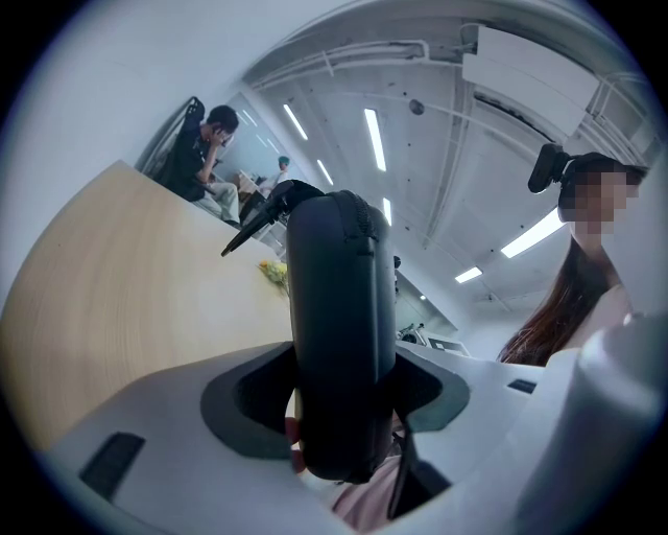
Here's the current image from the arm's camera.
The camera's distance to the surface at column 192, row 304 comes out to 293 mm.
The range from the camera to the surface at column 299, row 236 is 81 mm.
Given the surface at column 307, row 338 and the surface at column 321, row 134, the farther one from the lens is the surface at column 321, row 134.
